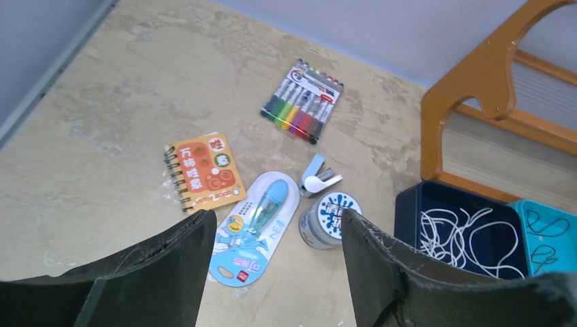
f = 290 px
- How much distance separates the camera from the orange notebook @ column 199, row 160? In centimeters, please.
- about 39.8 centimeters
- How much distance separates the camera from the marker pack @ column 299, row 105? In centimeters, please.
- about 47.8 centimeters
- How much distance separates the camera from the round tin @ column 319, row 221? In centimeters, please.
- about 34.9 centimeters
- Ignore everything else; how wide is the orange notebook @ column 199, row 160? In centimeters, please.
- about 8.4 centimeters
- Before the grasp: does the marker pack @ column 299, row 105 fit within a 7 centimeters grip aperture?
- no
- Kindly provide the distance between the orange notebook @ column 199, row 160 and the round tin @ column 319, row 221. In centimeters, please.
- about 18.3 centimeters
